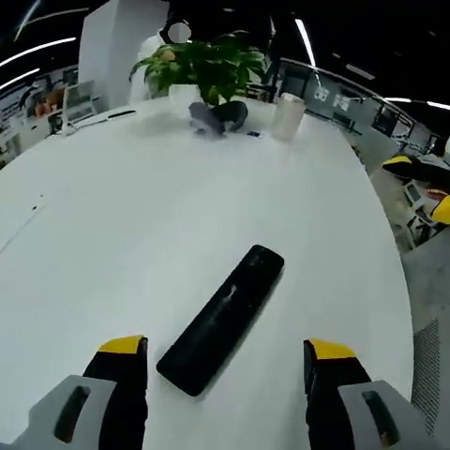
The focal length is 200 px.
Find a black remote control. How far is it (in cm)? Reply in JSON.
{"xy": [223, 319], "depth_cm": 14.5}
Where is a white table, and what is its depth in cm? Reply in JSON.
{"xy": [106, 234], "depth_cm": 19.8}
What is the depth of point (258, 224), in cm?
24.3
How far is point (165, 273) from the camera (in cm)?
18.0
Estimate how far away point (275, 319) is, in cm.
16.4
